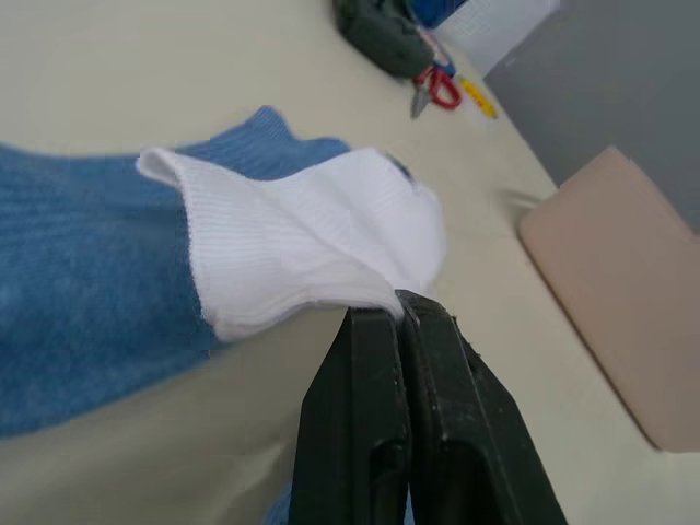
Point x=331, y=163 lies at roughly 20 centimetres from the camera.
Point x=331, y=143 appears at a camera distance of 23 centimetres.
The 3D distance between point x=331, y=143 and point x=442, y=172 comes to 16 centimetres.
The z-distance from the camera to point x=442, y=172 is 36 centimetres.
